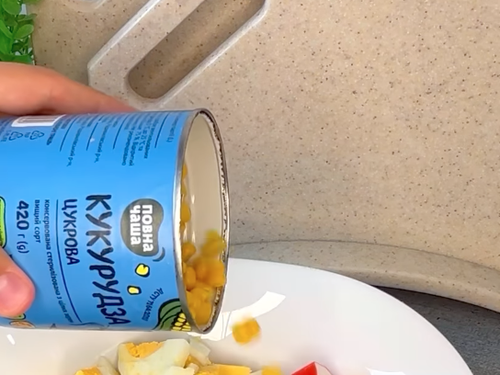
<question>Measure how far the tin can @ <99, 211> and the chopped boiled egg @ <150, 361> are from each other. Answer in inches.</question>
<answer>approximately 5.0 in</answer>
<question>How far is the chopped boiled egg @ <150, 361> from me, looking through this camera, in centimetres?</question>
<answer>approximately 49.4 cm</answer>
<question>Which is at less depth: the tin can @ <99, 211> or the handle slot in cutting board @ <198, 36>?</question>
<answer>the tin can</answer>
